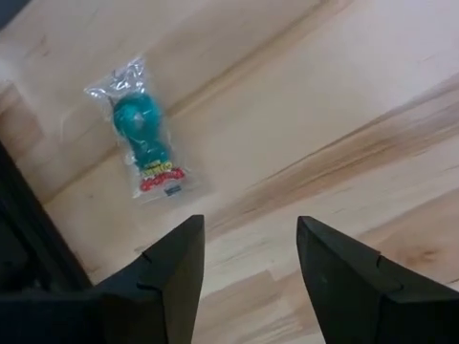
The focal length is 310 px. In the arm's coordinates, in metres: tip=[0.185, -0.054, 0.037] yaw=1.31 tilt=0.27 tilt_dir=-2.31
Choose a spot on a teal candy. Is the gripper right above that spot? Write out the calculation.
Teal candy: pixel (139, 129)
Spot straight below the gripper: (268, 191)
Gap right in the image ≈ -0.067 m
Gap up in the image ≈ 0.031 m
Image right, in the arm's axes = (cos(yaw), sin(yaw)) = (cos(1.31), sin(1.31)) = (0.258, 0.966)
Image up, in the arm's axes = (-sin(yaw), cos(yaw)) = (-0.966, 0.258)
Move = gap right × image right + gap up × image up = -0.067 × (0.258, 0.966) + 0.031 × (-0.966, 0.258) = (-0.047, -0.057) m
Target = tip + move = (0.185, -0.054) + (-0.047, -0.057) = (0.138, -0.111) m
Distance to move = √((-0.047)² + (-0.057)²) = 0.074 m
Lined up (within 0.02 m)? 0.074 ≥ 0.02, so no
